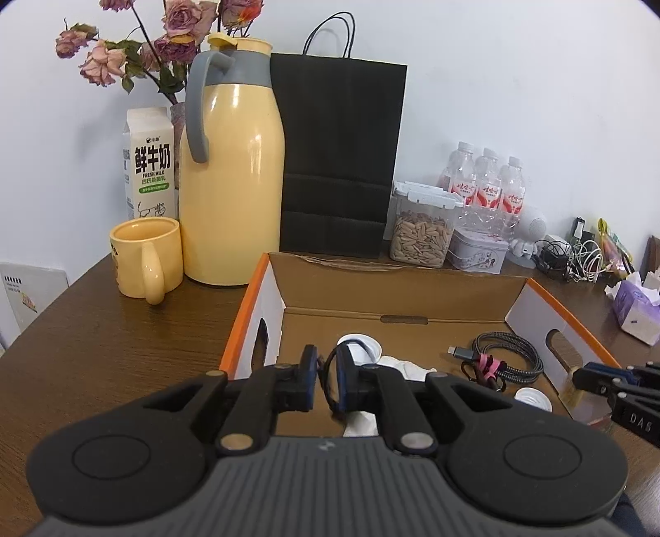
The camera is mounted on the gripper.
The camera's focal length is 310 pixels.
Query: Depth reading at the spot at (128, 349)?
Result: That's 24.9 cm.
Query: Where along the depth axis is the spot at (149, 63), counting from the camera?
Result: 34.0 cm, roughly.
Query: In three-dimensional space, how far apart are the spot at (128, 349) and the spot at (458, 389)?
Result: I get 28.9 cm.
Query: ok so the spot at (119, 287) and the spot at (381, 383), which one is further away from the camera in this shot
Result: The farther one is the spot at (119, 287).
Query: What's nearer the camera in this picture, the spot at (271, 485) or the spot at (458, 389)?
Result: The spot at (271, 485) is closer.
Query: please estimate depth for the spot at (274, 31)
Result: Its depth is about 43.7 cm.
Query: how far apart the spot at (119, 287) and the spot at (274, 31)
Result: That's roughly 51.1 cm.
